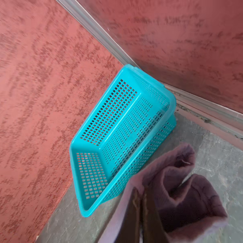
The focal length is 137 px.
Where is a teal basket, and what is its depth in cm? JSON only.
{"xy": [125, 126], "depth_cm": 49.7}
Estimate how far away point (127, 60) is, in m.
0.52
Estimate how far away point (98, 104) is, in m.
0.47
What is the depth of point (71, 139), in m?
0.55
